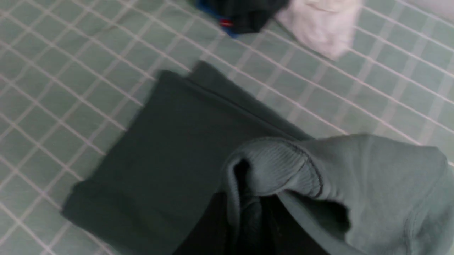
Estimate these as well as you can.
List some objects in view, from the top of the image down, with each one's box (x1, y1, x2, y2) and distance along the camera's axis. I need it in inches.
1. white cloth: [275, 0, 362, 60]; 17.2 in
2. black cloth: [62, 62, 311, 255]; 14.1 in

